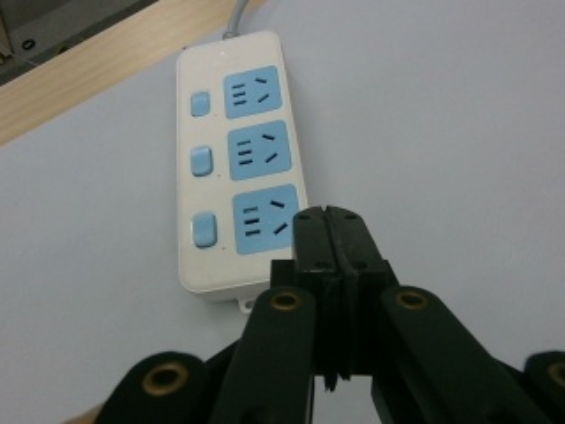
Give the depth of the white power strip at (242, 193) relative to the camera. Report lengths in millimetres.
205 millimetres
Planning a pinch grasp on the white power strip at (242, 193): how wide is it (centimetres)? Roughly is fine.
7 centimetres
